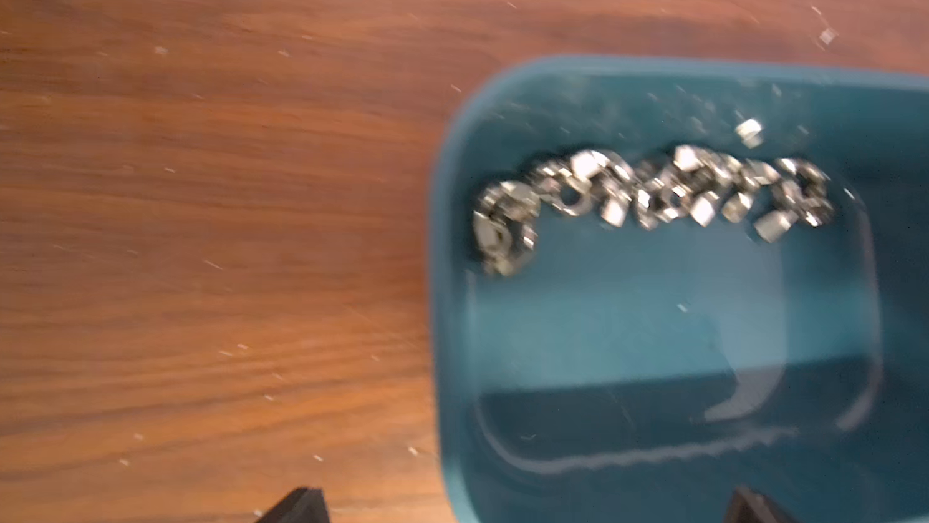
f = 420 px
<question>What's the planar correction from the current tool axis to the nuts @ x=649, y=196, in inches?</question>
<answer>Right by 2.4 inches, up by 0.9 inches.</answer>
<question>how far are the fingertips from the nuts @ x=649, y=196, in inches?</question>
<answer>5.8 inches.</answer>
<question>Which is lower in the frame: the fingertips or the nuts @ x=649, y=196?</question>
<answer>The fingertips.</answer>
